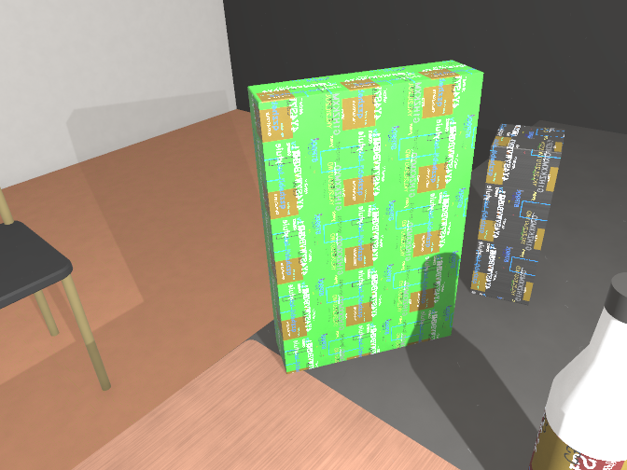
Work out how far pixel (90, 287) is from the camera's viewpoint.
202.2 cm
Is the box at (364, 205) more distant from the camera than 30 cm?
yes
How far is the bottle at (606, 385) from me, looking through this camera?
31.4 cm
